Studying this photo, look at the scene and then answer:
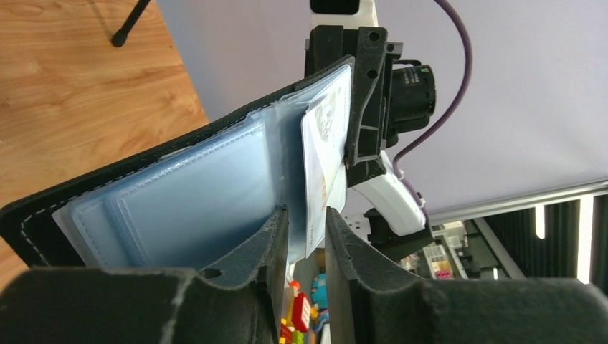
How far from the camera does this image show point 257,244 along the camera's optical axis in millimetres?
94

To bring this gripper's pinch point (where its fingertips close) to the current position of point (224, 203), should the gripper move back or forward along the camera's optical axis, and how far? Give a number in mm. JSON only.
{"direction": "back", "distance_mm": 41}

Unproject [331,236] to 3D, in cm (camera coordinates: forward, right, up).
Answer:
(10.3, 0.7, -2.0)

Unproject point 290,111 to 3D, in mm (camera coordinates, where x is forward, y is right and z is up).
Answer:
(126, -8, 26)

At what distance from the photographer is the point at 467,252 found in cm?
472.2

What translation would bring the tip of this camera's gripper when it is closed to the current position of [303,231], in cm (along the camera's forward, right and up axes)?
(0.0, -0.1, -1.0)

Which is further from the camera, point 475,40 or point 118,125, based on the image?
point 475,40

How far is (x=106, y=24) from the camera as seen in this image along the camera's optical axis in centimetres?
49.9

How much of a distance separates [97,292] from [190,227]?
0.07 metres

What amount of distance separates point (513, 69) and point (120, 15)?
79.4 centimetres

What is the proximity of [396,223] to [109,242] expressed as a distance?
47.3 cm

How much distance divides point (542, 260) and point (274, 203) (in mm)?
4749

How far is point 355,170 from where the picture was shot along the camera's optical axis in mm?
375

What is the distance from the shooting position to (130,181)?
0.08m

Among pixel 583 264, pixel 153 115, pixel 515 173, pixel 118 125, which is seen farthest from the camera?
pixel 583 264

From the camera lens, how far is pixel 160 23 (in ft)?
2.13

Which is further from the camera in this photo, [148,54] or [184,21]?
[184,21]

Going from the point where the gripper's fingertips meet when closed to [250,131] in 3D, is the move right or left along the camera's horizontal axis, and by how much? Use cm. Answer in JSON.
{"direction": "left", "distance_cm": 2.0}

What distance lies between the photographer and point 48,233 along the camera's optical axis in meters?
0.07

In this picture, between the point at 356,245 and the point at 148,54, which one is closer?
the point at 356,245

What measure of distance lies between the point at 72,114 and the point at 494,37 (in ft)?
2.56

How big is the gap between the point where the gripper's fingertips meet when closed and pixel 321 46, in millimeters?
142

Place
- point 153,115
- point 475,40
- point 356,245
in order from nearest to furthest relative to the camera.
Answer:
point 356,245 < point 153,115 < point 475,40

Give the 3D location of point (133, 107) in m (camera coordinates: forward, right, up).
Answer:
(0.519, -0.297, 0.115)

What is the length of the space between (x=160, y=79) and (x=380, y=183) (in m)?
0.48

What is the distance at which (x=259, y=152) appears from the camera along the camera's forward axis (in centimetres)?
11.6

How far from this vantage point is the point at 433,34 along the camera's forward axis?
66.5cm
